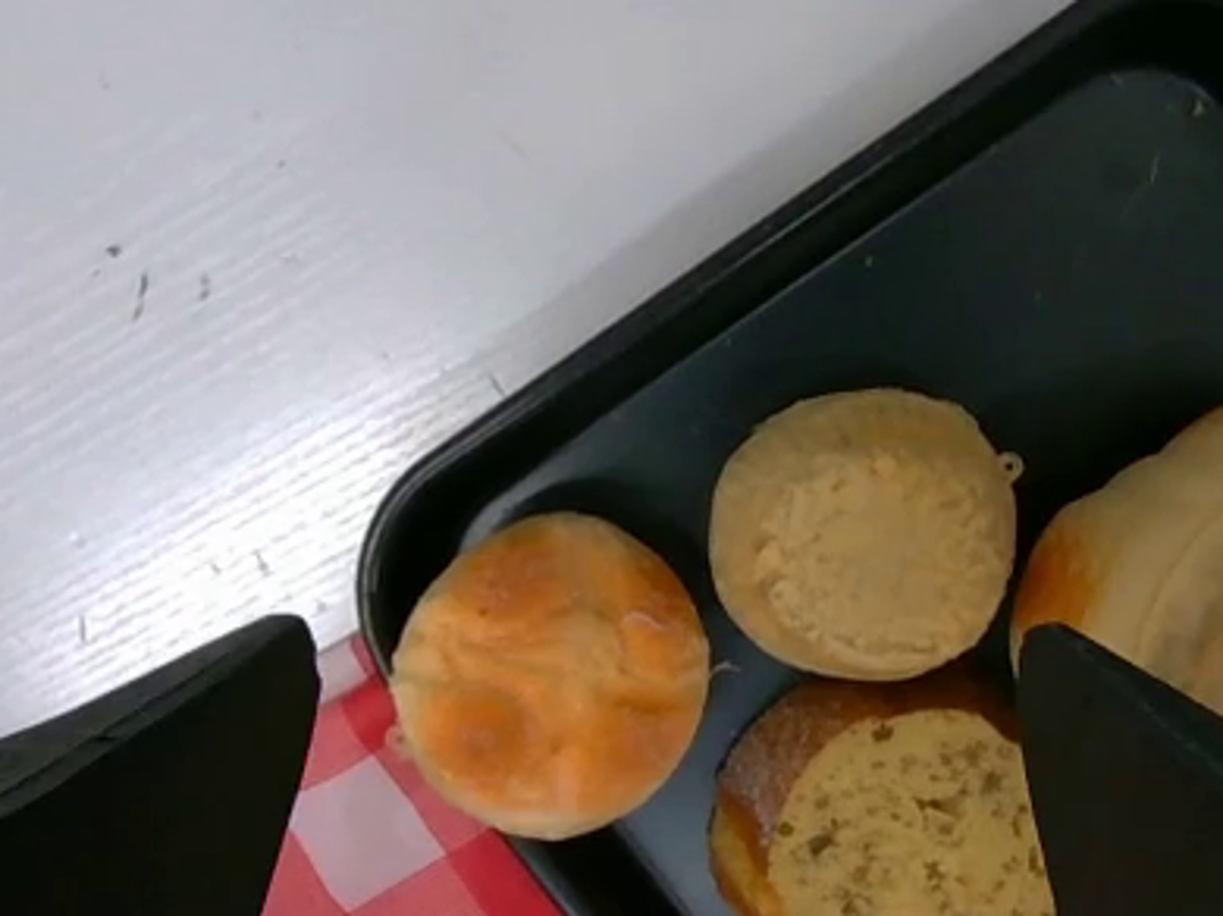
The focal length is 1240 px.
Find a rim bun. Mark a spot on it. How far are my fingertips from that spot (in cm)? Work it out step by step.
Where the fingertips would meet: at (659, 651), depth ~ 14.9 cm
Rim bun: at (547, 672), depth ~ 24.5 cm
Ahead = object depth - fingertip depth = 24.5 - 14.9 = 9.6 cm
Right of the fingertips ~ -2.6 cm
Down from the fingertips ~ 1.7 cm
Distance = sqrt(ahead**2 + right**2 + down**2) = sqrt(9.6**2 + (-2.6)**2 + 1.7**2) = 10.1 cm
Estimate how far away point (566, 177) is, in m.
0.275
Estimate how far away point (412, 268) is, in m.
0.278
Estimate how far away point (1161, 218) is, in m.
0.279
